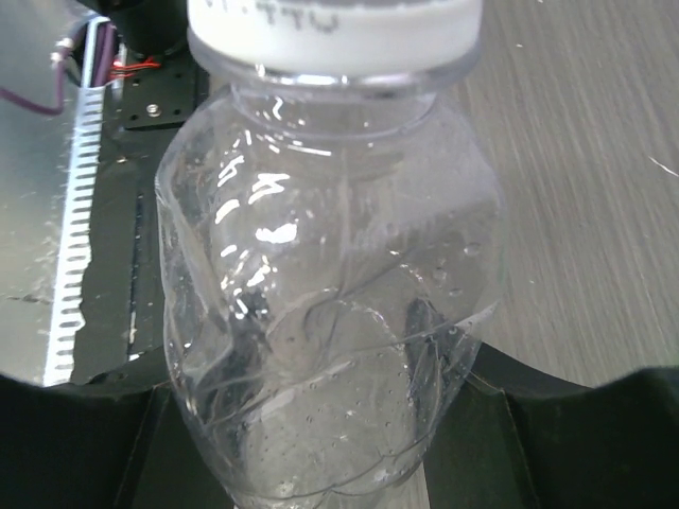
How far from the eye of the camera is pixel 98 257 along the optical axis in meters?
0.34

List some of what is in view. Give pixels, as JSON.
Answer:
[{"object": "clear bottle", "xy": [329, 297]}]

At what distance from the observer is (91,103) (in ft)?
1.28

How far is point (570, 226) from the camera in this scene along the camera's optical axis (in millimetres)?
320

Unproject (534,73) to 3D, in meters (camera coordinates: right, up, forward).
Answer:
(0.169, 0.158, 0.361)

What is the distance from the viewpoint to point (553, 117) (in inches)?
13.67

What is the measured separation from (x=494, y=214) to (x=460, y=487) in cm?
29.3

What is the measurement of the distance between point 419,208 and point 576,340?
6.16 inches

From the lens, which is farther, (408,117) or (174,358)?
(408,117)

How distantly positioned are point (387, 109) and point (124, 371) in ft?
1.17

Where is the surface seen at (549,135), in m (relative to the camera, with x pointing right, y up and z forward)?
(0.173, 0.099, 0.343)

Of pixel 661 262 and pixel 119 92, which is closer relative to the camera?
pixel 661 262

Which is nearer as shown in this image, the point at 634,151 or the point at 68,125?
the point at 634,151

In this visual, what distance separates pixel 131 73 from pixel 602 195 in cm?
42.8

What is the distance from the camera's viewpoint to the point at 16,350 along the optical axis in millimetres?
325

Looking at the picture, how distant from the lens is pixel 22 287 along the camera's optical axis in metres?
0.34

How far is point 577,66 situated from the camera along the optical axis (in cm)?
35.9

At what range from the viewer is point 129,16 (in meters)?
0.34
